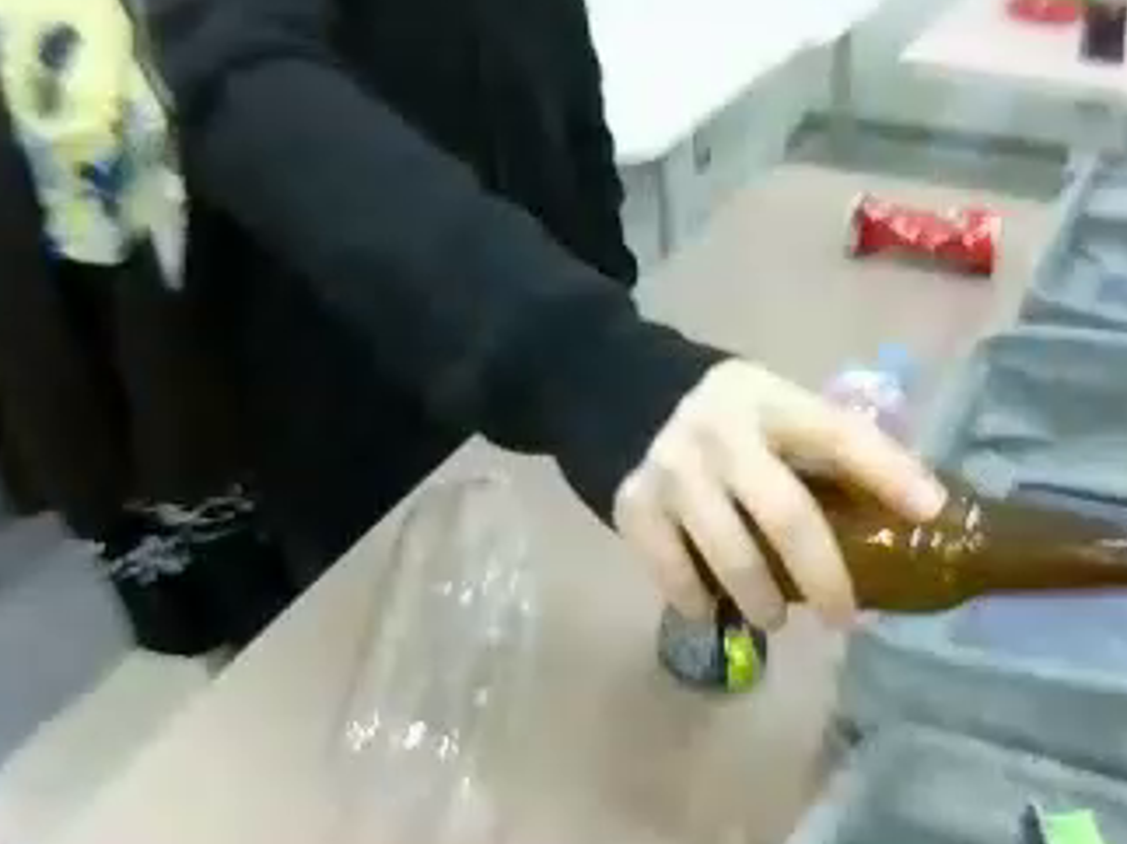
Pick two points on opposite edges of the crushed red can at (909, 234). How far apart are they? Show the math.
True size ≈ 11.9 cm
Endpoints: (850, 228), (997, 243)
Size in pixels = √((997 - 850)² + (243 - 228)²) = 148 px
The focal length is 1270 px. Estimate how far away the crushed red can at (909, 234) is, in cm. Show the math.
Distance = focal length × true size / size in pixels = 1270 × 11.9 / 148 = 102.1 cm
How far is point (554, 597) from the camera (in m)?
0.696
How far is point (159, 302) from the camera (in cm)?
122.2
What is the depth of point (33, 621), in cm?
214.0
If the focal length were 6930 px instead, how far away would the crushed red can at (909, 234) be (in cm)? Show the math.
Distance = focal length × true size / size in pixels = 6930 × 11.9 / 148 = 557.2 cm
